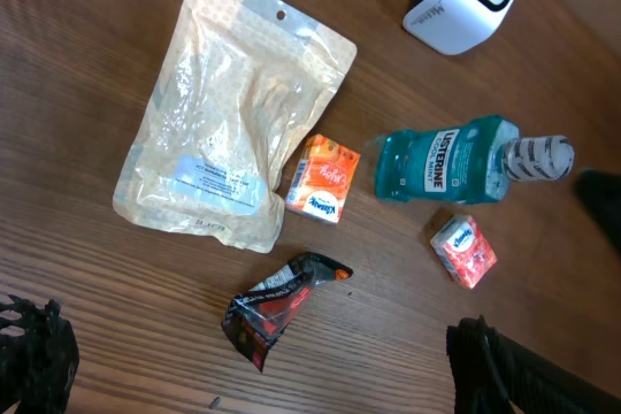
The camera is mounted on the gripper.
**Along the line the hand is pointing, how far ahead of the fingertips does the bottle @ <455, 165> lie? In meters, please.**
0.226 m

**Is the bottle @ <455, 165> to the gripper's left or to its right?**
Right

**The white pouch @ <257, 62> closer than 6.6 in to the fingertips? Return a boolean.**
False

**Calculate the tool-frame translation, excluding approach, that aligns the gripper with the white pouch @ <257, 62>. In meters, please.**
Left 0.008 m; up 0.043 m

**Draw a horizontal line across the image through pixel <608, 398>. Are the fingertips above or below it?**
Above

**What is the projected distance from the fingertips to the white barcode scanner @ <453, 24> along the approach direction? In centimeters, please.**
36.3 cm

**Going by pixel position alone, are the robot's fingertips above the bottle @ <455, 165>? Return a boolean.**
False

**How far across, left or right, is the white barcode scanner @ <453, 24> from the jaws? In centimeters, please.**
Right 19.6 cm

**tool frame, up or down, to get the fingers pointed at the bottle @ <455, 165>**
Down

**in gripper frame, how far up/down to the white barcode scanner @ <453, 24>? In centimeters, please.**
Up 7.4 cm

